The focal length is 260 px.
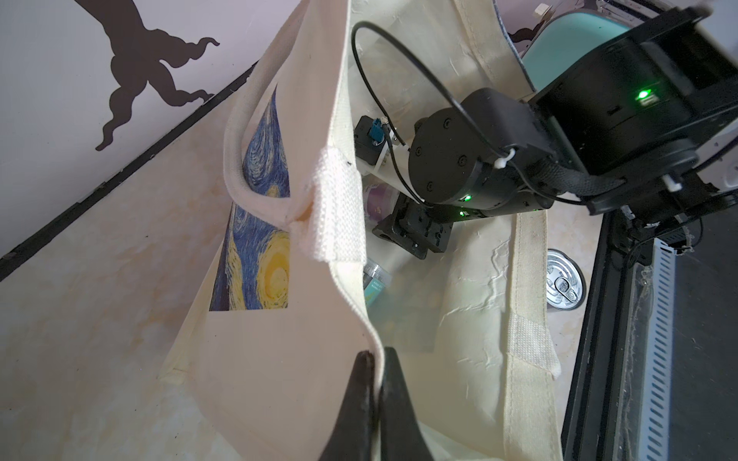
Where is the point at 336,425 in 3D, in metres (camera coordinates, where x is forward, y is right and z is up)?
(0.064, -0.009, -0.047)

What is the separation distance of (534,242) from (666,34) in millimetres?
171

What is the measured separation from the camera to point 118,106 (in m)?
0.39

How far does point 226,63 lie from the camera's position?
1.641 feet

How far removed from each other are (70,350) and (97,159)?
25.2 cm

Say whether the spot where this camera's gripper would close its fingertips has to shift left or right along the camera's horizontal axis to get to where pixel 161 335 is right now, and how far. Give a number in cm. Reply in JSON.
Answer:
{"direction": "left", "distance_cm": 26.1}

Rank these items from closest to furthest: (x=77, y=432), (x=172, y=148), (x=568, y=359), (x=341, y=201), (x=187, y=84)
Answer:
(x=341, y=201), (x=77, y=432), (x=568, y=359), (x=172, y=148), (x=187, y=84)

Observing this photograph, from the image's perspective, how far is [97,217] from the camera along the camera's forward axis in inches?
14.44

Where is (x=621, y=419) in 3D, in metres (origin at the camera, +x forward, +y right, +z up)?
(0.341, 0.331, -0.245)

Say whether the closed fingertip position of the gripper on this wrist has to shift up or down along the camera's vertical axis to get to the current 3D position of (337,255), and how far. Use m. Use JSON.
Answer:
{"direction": "up", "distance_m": 0.041}

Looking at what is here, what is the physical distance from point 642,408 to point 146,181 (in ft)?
2.54

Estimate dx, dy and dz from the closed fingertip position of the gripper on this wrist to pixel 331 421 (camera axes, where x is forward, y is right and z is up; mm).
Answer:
(6, -16, -23)

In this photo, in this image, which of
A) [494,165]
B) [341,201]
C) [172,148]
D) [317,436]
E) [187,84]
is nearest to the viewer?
[341,201]

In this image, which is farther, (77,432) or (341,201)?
(77,432)

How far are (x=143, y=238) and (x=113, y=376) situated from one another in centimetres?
16.1

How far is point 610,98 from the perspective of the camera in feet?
0.50

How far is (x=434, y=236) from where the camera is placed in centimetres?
28.4

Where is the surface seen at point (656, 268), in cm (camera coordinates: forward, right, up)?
(43.7, 48.4, -7.5)

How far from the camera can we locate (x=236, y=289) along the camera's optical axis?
0.572 ft

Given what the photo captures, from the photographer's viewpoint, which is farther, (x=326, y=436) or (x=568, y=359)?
(x=568, y=359)

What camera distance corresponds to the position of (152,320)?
32.5cm

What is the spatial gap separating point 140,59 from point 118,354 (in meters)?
0.39

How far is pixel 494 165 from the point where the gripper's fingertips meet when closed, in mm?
123

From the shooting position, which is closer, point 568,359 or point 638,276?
point 568,359

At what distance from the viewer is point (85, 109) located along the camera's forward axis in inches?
14.01

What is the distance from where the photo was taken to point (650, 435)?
0.34 metres

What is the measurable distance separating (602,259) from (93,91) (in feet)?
2.67
